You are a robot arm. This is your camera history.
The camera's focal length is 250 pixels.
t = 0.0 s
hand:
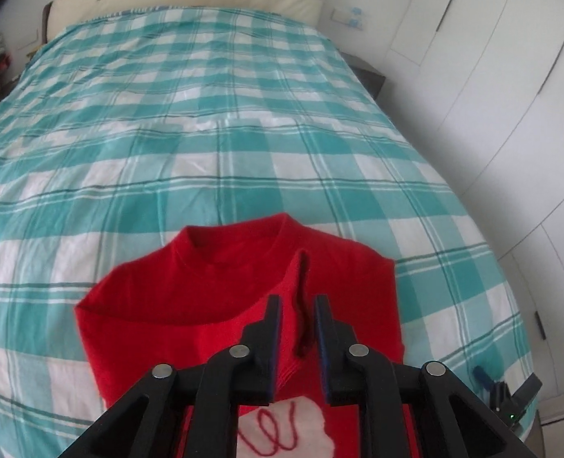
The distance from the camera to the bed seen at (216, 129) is 19.5 in.
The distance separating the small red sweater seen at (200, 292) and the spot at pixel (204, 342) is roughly 2.4 in.
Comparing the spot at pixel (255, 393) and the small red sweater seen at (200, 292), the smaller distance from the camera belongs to the spot at pixel (255, 393).
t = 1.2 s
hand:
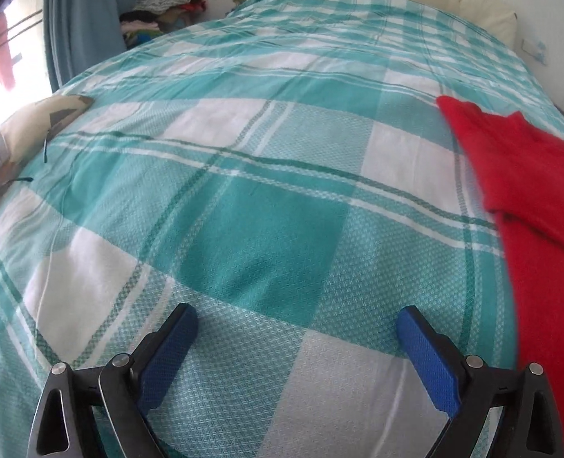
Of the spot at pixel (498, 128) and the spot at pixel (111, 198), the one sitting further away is the spot at pixel (498, 128).
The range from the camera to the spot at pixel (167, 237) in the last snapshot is 4.8 in.
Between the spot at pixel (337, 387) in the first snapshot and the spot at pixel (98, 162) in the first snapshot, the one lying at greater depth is the spot at pixel (98, 162) in the first snapshot.
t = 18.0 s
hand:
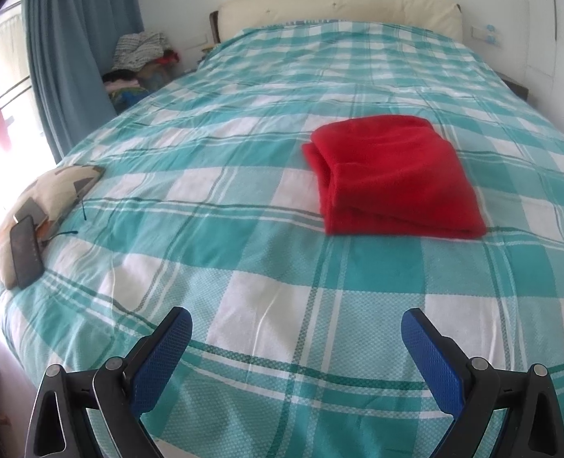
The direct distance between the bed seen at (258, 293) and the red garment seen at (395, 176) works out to 6.8 in.
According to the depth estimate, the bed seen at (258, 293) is 8.5 in from the camera.
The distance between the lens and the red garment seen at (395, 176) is 9.1 in.
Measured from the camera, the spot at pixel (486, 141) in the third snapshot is 13.0 in away.
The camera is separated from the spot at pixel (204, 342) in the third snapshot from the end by 9.7 in.
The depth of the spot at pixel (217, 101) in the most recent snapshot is 25.4 in.
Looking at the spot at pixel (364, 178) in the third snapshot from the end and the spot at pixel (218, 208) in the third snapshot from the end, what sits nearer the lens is the spot at pixel (218, 208) in the third snapshot from the end.
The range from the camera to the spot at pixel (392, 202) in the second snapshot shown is 5.4 in.
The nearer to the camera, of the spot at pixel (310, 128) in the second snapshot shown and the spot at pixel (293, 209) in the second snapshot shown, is the spot at pixel (293, 209) in the second snapshot shown.
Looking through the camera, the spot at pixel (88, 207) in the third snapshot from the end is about 12.1 in away.
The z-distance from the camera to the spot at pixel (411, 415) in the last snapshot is 4.7 in.
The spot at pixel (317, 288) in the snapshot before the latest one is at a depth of 4.0 in.
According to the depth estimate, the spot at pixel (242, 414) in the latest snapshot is 5.5 in from the camera.
